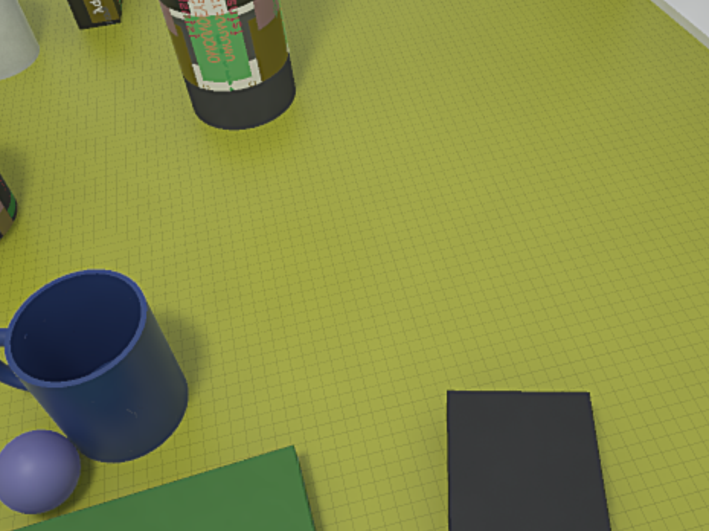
**i need the depth for point 468,353
Use inches.**
Around 17.9 inches

**Check if point 76,235 is closer to camera than point 61,519. Write 1 for yes and 0 for no.**
0

**Depth reading at the ball at 37,472? Use inches.**
Around 15.3 inches

**What's the front-to-back distance from point 641,244 to point 57,165, relative to the camera? Use inches.**
Around 4.0 inches

